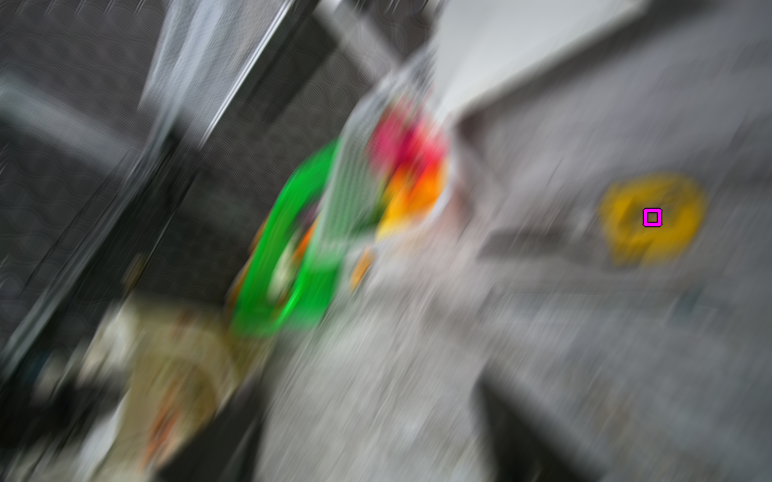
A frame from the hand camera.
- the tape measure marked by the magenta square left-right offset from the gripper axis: 23 centimetres to the right
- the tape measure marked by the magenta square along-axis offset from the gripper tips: 14 centimetres
